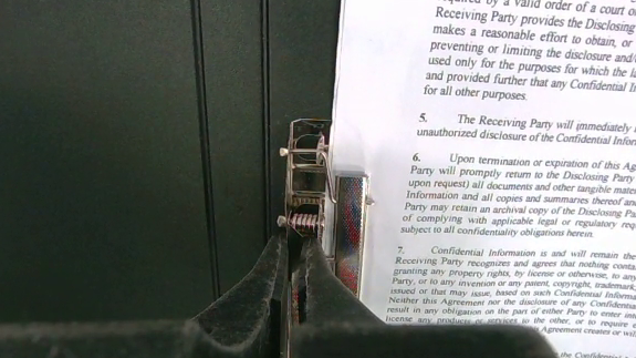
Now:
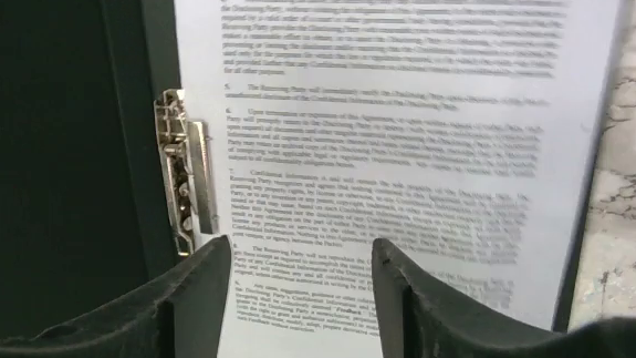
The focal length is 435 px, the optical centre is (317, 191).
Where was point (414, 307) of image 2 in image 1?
on the gripper
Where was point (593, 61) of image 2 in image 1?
out of view
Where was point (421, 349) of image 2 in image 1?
on the gripper
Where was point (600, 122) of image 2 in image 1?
out of view
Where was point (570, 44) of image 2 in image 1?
out of view
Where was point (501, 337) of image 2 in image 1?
on the gripper
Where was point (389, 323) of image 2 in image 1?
on the gripper
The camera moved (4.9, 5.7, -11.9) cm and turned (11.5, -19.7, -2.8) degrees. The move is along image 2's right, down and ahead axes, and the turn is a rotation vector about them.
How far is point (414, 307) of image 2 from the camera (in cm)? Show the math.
In image 1: it moves with the camera, so can't triangulate
Depth by eye ≈ 8.9 cm
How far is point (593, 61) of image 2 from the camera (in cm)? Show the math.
In image 1: out of view, so can't triangulate
Depth by eye ≈ 20.8 cm
